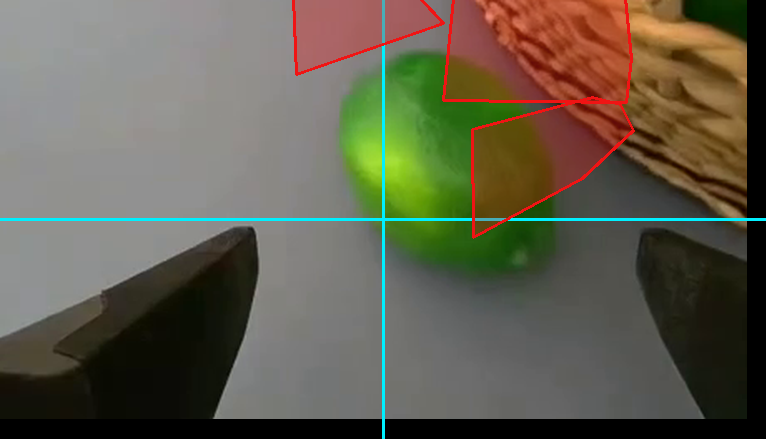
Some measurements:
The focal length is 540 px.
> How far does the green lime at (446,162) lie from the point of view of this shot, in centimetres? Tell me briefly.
Somewhere near 12.4 cm.
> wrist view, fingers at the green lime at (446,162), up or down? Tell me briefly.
Direction: up.
